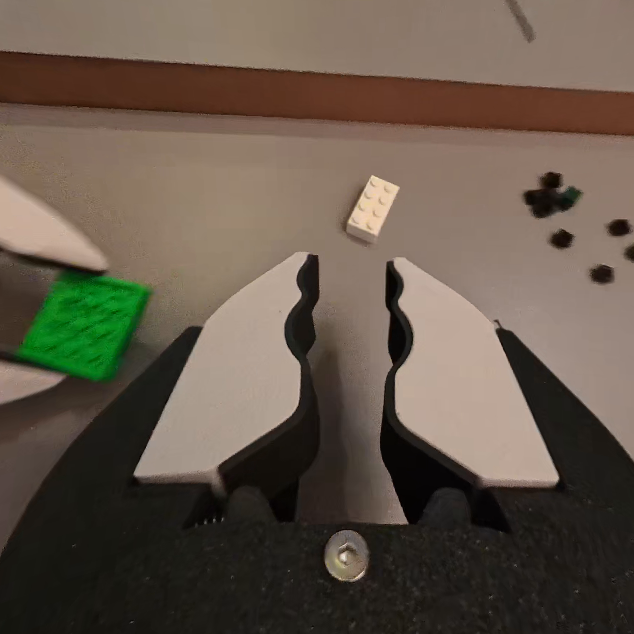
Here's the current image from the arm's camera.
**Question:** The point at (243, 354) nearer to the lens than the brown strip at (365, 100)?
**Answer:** yep

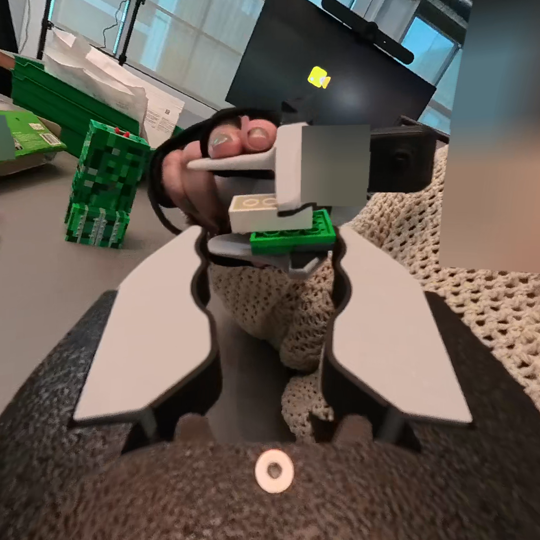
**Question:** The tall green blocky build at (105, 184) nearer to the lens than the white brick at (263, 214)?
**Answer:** nope

